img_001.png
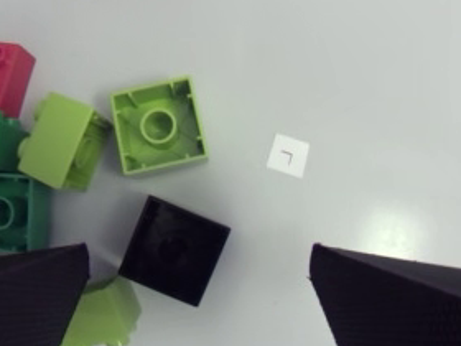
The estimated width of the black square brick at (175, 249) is 31 mm.
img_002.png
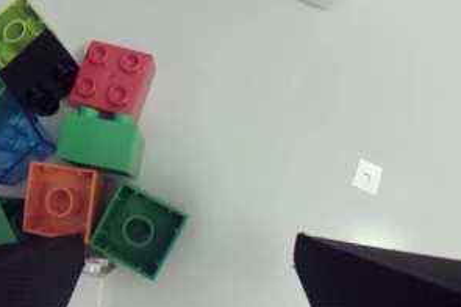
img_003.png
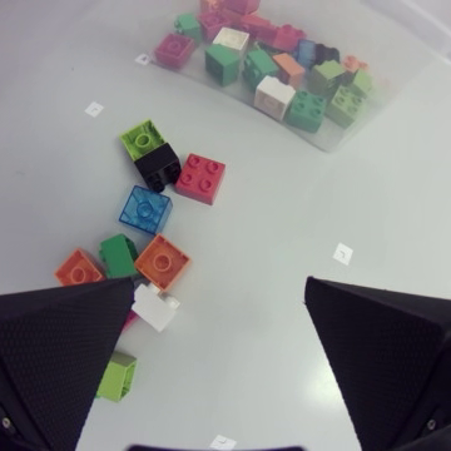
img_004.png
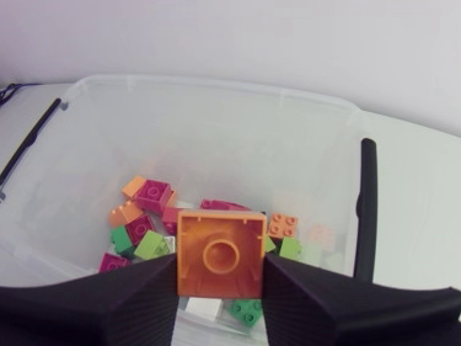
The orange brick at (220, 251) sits 102 mm from the camera.
